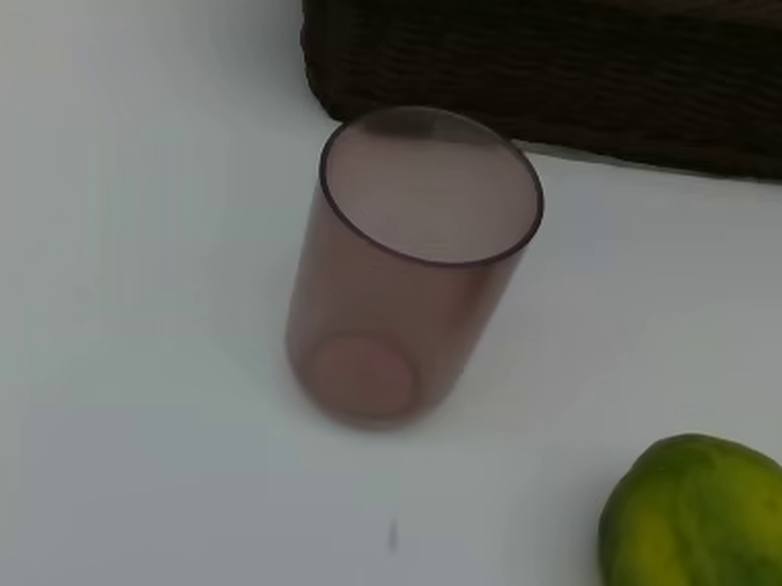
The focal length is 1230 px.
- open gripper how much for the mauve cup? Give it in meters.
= 0.062
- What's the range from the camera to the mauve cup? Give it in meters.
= 0.406
